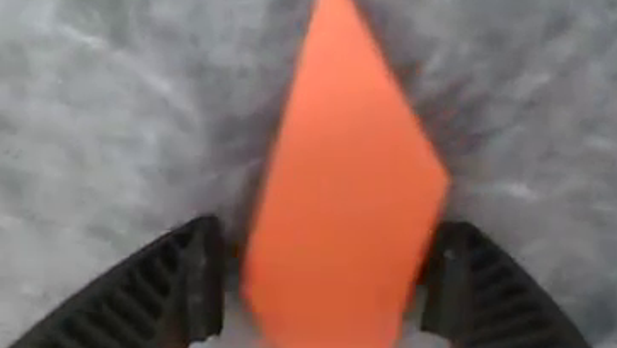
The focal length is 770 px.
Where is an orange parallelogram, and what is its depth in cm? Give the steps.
Location: (343, 207)
Endpoints: (257, 195), (429, 244)
Span in pixels = sqrt((429 - 257)^2 + (244 - 195)^2) = 179 px
Physical span: about 2.6 cm
Distance = focal length * physical span / span in pixels = 770 * 2.6 / 179 = 11.2 cm
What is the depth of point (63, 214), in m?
0.123
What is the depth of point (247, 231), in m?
0.121
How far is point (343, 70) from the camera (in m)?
0.110
